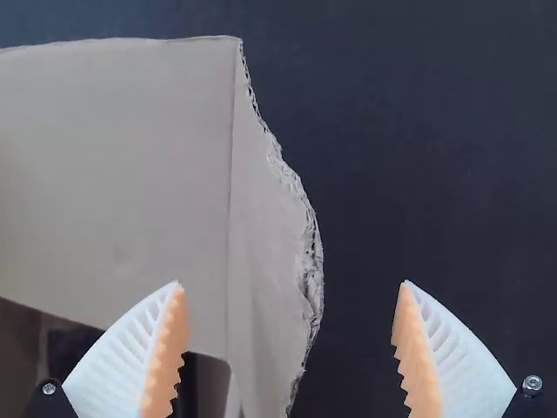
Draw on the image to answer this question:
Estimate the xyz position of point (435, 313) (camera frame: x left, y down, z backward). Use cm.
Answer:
(-4.2, 2.6, -12.5)

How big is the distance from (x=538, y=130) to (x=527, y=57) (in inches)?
2.55

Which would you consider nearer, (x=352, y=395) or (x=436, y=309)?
(x=436, y=309)

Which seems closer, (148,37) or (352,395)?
(352,395)

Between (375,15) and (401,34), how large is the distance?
26 millimetres

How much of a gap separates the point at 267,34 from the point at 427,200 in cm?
16.7

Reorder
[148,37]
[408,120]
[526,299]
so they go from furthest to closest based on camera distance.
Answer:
1. [148,37]
2. [408,120]
3. [526,299]

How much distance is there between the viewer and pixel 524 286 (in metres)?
0.268

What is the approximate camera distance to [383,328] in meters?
0.274

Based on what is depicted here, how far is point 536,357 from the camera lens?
0.255 metres

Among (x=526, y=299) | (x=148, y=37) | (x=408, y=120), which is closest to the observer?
(x=526, y=299)

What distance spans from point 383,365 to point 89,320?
0.552ft

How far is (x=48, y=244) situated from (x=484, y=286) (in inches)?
9.65

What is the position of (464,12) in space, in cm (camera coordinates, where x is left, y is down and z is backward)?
(-14.2, -16.4, -32.1)

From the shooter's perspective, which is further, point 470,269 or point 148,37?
point 148,37

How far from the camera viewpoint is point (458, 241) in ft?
0.920

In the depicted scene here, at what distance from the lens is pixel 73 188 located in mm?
180

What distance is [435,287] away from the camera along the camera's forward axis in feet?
0.904

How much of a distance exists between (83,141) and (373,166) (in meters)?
0.185

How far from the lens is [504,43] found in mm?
311

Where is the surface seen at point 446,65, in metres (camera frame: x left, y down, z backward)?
(-0.116, -0.110, -0.310)

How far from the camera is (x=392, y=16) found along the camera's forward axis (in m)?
0.325

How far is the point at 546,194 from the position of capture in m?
0.280
